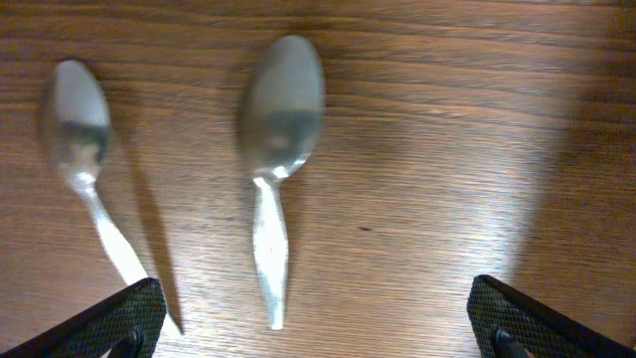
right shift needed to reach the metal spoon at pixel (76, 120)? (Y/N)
N.
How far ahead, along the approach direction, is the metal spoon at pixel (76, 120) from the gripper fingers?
Around 0.040 m.
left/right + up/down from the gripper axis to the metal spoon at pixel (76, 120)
Left 0.086 m, then up 0.041 m.
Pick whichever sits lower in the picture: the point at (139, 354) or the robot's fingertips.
The point at (139, 354).
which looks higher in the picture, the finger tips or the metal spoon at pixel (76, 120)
The metal spoon at pixel (76, 120).
